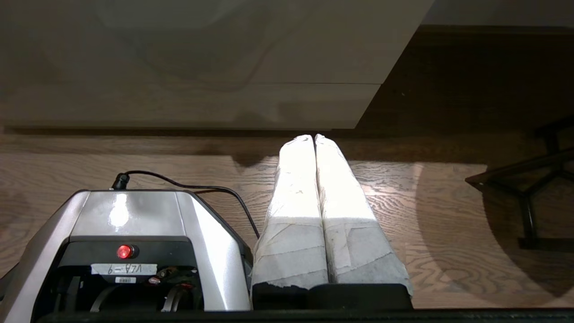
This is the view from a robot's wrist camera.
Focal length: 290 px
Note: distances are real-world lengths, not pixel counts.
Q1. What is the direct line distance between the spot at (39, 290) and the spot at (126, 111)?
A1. roughly 39.3 cm

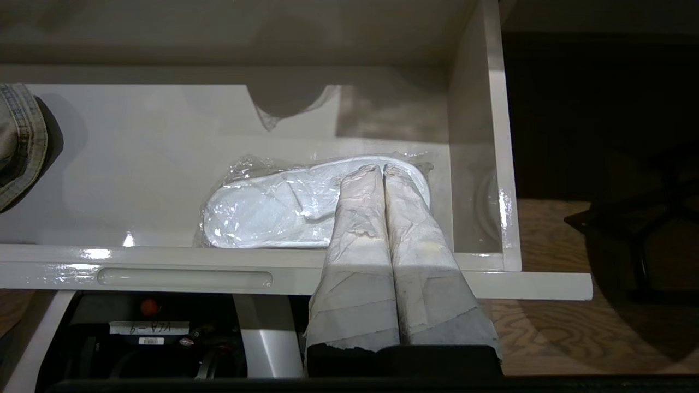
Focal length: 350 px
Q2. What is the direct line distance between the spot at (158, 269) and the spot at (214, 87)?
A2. roughly 32.0 cm

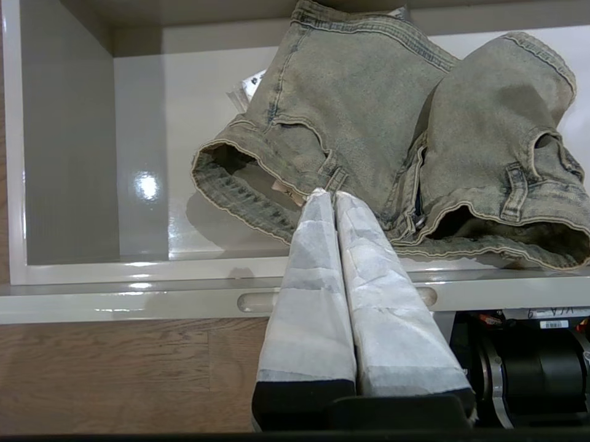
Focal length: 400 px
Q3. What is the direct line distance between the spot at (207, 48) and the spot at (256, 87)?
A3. roughly 8.7 cm

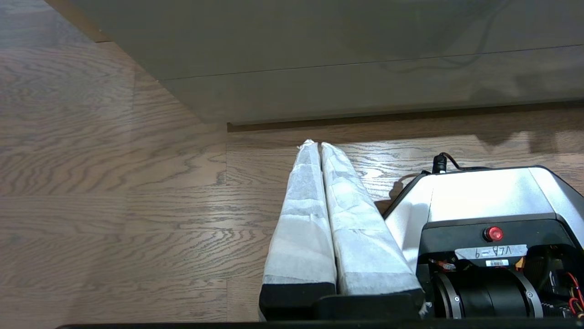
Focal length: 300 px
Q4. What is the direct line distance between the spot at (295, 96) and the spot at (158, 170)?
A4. roughly 45.1 cm

